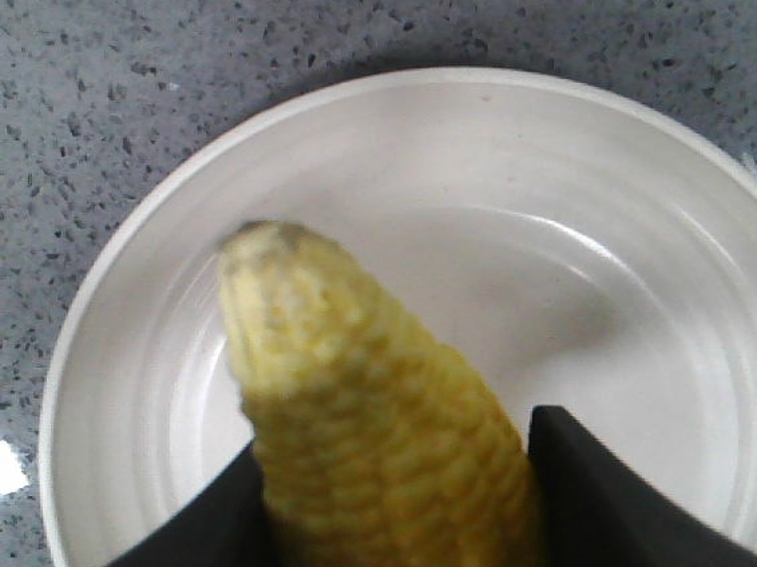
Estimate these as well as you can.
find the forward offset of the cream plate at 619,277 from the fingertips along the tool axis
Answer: about 5.4 centimeters
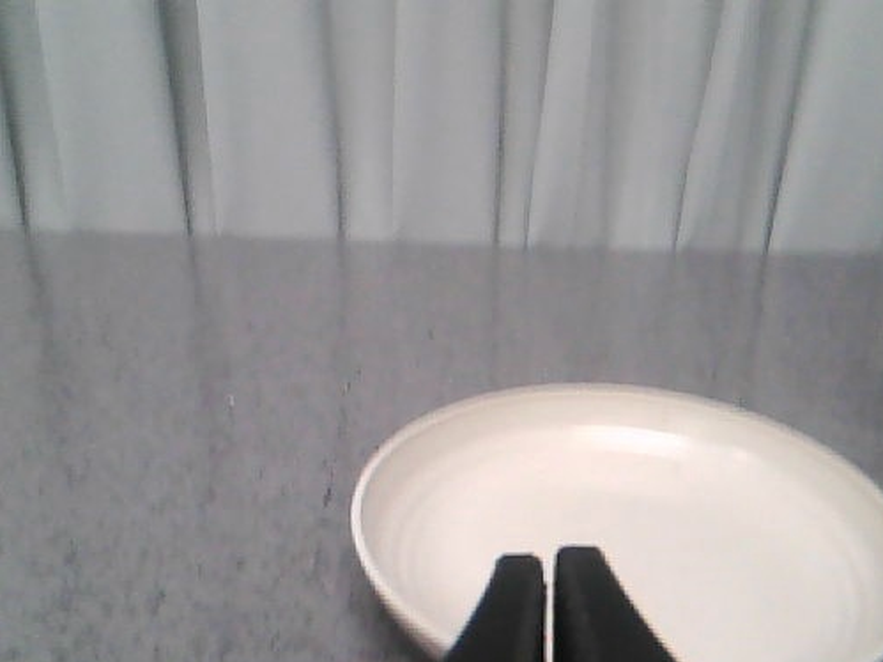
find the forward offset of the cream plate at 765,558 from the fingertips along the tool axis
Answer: about 17.6 centimeters
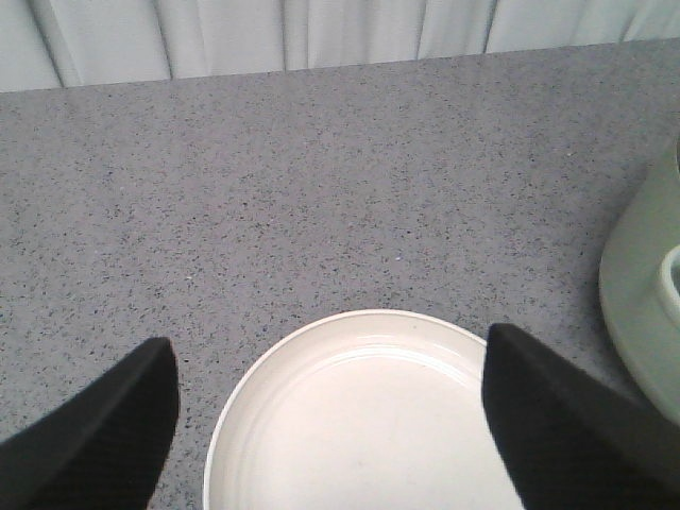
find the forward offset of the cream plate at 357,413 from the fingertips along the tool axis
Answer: about 15.4 centimeters
